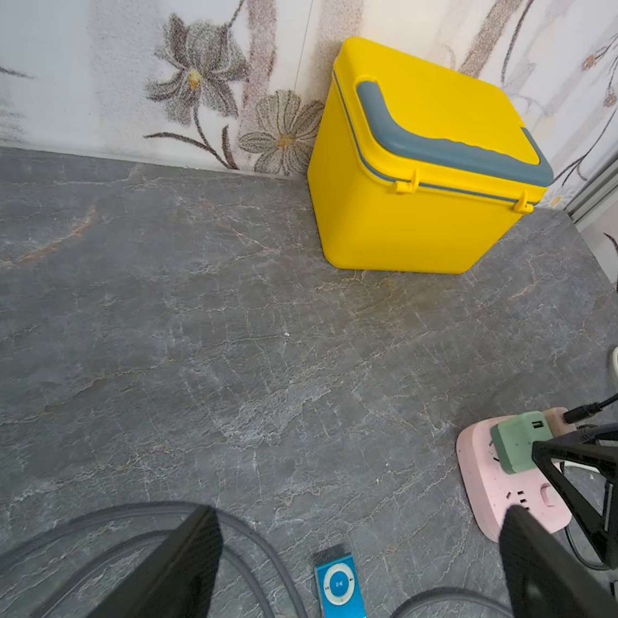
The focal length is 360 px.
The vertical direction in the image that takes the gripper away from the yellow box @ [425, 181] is down.
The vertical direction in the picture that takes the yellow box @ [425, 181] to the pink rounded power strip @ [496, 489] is down.
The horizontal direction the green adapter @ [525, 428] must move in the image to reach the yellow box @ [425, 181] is left.
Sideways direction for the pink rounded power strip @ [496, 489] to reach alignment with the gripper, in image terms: left.
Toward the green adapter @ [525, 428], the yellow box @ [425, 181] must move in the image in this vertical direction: down.
